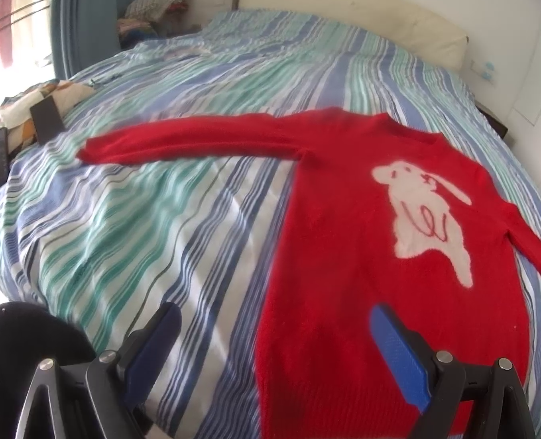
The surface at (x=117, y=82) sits 20 in from the camera.
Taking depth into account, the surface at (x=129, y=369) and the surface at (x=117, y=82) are 29 in apart.
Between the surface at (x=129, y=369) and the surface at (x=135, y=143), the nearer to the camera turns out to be the surface at (x=129, y=369).
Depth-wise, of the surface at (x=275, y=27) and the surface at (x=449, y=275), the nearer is the surface at (x=449, y=275).
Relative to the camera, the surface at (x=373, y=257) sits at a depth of 8 in.
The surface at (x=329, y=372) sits 6 in from the camera.
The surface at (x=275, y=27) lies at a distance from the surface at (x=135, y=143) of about 54 in.
